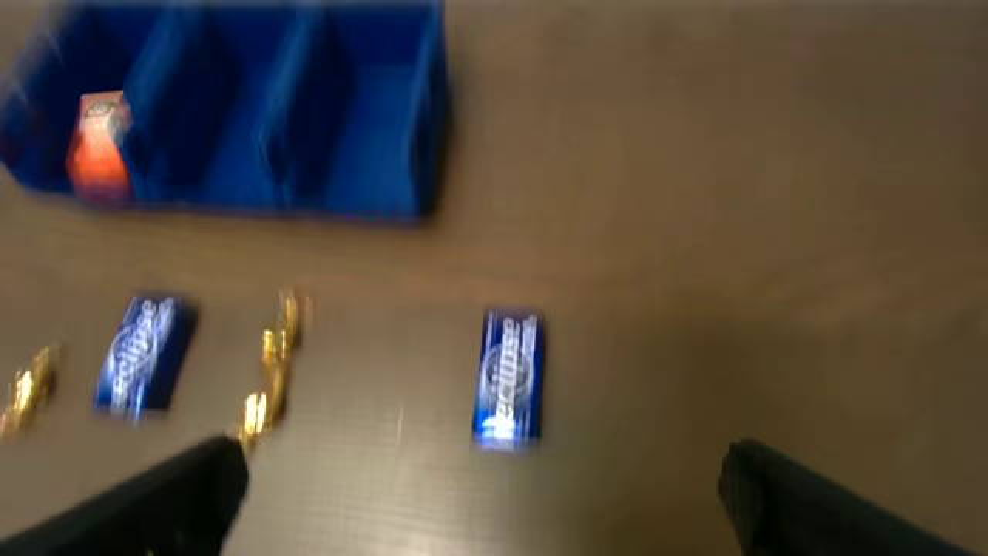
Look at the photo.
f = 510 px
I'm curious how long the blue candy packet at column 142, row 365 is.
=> Approximately 0.078 m
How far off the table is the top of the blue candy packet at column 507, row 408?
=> Approximately 0.026 m
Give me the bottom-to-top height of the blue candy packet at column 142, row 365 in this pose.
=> Approximately 0.025 m
